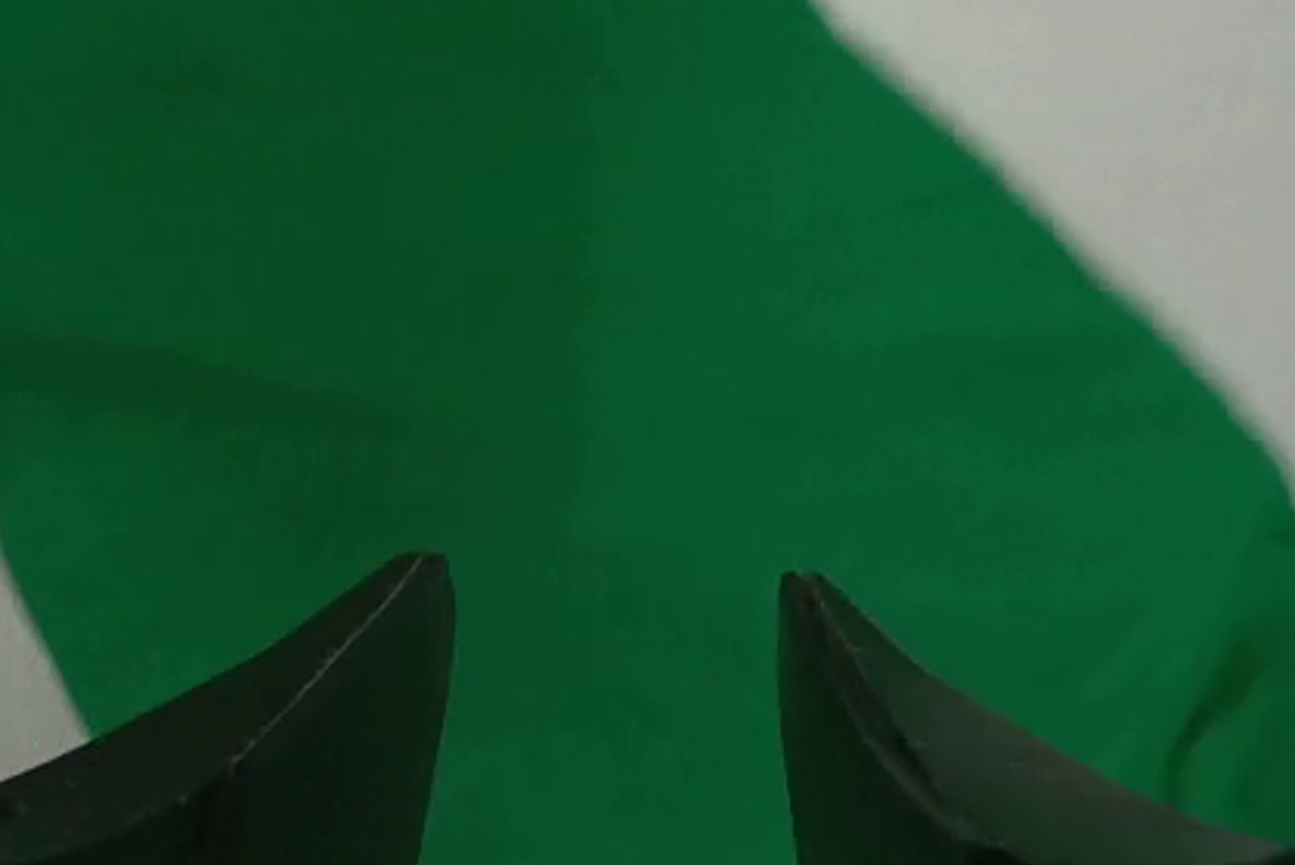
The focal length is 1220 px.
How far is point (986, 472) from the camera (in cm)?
33.1
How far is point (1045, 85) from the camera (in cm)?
29.1
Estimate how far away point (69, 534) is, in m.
0.237
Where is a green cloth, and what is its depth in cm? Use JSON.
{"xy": [357, 162], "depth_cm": 23.1}
